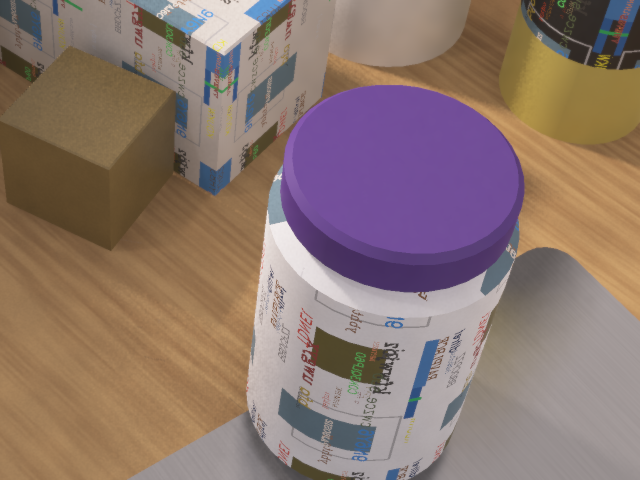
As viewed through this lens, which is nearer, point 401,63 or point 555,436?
point 555,436

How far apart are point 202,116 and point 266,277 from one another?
108 millimetres

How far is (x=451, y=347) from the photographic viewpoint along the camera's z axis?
1.147 feet

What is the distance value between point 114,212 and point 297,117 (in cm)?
9.4

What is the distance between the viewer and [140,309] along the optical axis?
0.441 metres

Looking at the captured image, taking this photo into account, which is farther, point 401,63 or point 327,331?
point 401,63

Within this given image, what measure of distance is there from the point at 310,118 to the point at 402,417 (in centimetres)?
8.9

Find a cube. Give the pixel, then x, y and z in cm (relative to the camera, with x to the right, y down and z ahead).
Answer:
(88, 146), at (-7.5, -3.0, 42.8)

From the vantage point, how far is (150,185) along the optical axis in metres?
0.464

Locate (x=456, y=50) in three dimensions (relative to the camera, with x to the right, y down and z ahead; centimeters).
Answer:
(5.6, -7.8, 54.1)

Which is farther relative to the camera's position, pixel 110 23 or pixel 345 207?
pixel 110 23

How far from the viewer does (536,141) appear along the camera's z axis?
20.17 inches

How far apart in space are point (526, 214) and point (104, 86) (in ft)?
0.528

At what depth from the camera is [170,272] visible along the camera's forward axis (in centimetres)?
45.2

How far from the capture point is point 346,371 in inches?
13.90

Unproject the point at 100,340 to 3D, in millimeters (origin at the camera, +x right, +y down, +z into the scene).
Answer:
(-72, 33, 432)

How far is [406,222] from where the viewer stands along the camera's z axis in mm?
325

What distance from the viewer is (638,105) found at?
19.97 inches
